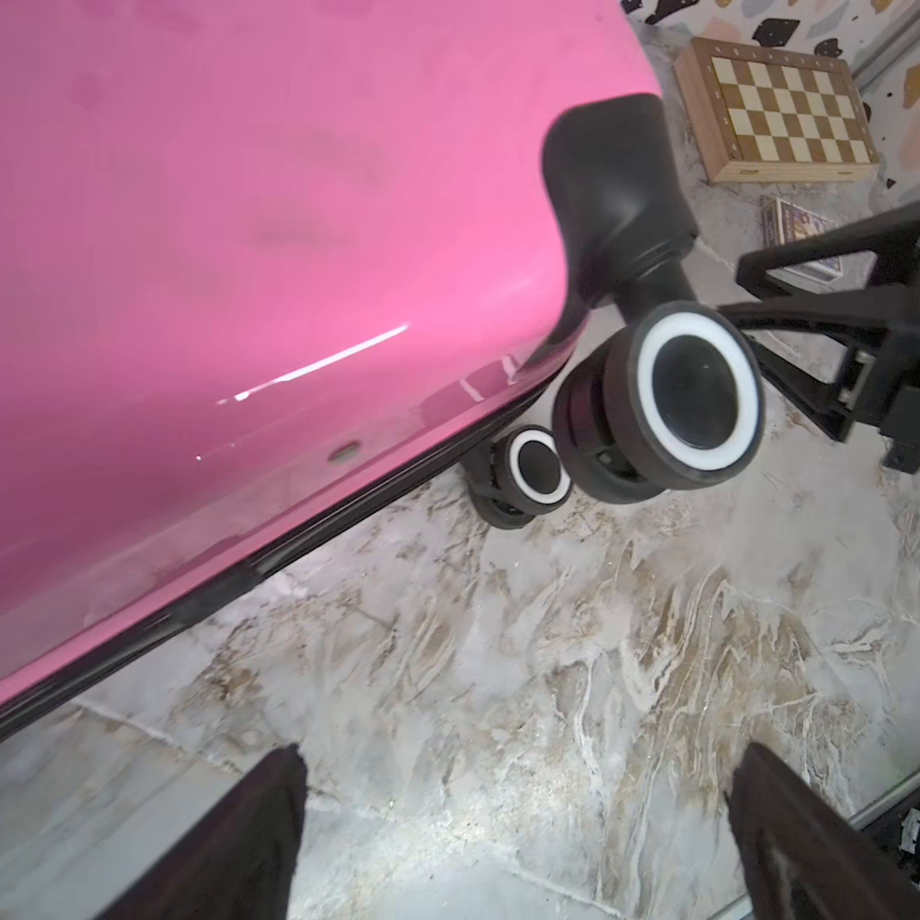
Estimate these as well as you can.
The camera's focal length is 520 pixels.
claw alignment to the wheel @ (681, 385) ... right: 4.9 centimetres, up: 3.9 centimetres
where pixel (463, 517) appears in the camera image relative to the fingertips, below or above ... above
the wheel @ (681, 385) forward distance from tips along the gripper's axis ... 9.3 centimetres
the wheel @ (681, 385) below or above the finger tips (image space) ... above
